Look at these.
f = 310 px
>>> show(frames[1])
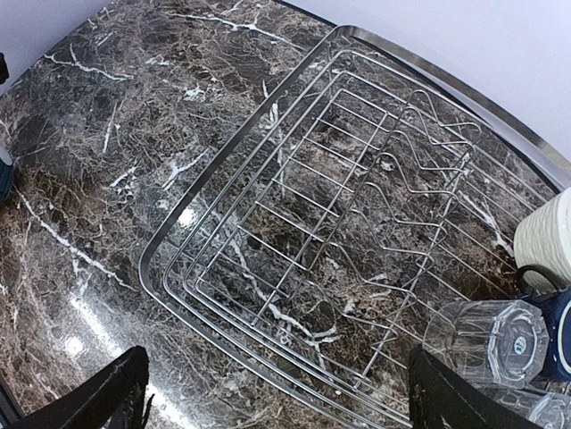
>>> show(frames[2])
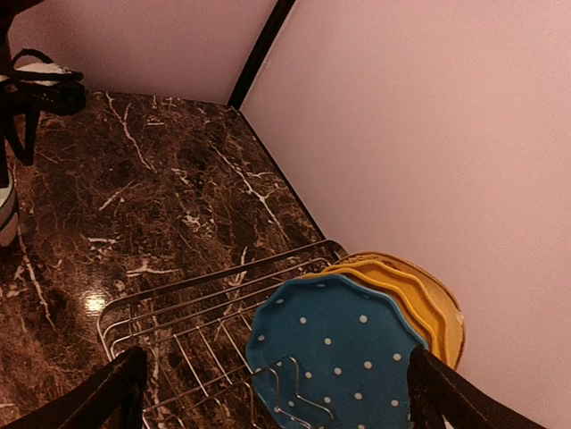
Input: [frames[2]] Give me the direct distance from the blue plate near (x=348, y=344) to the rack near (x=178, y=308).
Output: 207 mm
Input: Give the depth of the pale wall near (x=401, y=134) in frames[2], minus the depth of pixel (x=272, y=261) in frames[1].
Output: 175 mm
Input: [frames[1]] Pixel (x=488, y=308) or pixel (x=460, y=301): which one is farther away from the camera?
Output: pixel (x=460, y=301)
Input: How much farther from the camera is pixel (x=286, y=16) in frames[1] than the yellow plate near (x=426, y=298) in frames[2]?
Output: 168 mm
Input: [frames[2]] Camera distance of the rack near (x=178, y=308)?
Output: 350 mm
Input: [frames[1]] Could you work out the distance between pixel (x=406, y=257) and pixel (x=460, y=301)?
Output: 82 mm
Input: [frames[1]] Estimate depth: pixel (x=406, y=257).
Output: 300 mm
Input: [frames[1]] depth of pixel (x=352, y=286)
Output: 291 mm
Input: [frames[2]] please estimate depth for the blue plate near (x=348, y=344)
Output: 261 mm
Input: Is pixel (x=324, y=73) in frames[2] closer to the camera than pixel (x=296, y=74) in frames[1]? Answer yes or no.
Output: no
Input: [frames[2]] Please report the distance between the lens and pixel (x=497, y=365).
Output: 343 mm
